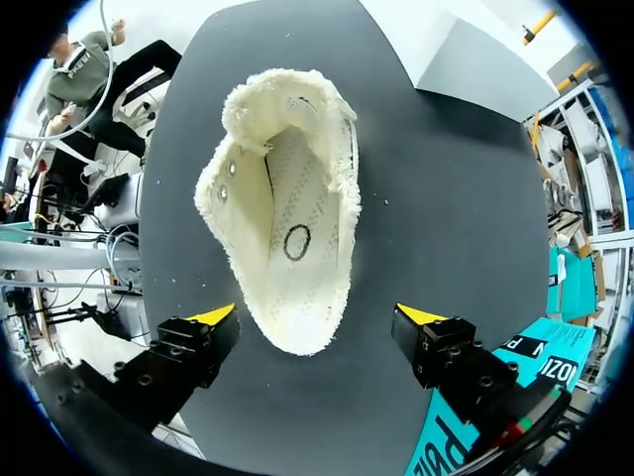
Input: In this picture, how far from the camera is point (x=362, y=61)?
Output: 21.6 cm.
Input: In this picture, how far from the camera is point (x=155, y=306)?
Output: 18.7 cm.
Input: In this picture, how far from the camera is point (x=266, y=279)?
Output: 17.5 cm.
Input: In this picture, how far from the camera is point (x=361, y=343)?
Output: 19.0 cm.
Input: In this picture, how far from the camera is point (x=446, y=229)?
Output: 20.3 cm.
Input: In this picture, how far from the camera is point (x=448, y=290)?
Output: 19.7 cm.
